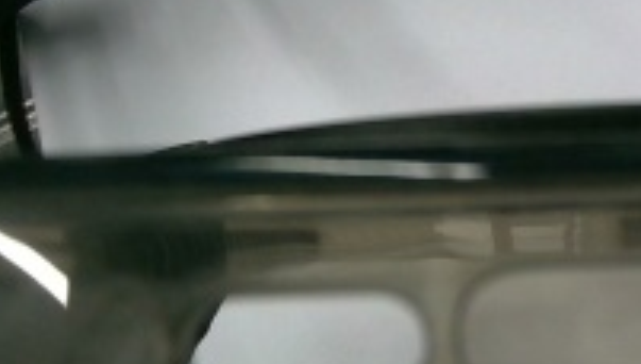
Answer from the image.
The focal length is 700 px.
Please tell me the depth of point 323,91 as seen from the camera. [centimetres] Number only.
31.7
What's the depth of point 323,46 in this frame in centimetres? Number only.
33.5
What's the depth of point 384,71 in this frame in centimetres? Number only.
31.3
